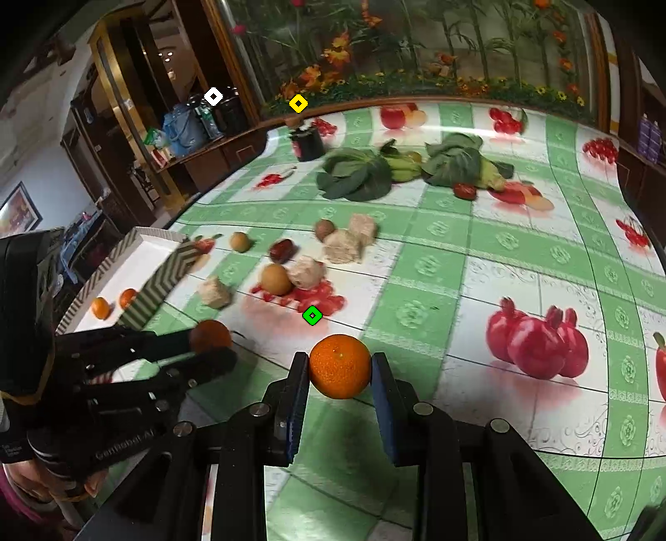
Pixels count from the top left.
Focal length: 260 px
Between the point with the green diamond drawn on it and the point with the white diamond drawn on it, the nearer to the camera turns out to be the point with the green diamond drawn on it.
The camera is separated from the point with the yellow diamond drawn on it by 1044 millimetres.
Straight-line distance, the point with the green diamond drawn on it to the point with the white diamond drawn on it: 1666 millimetres.
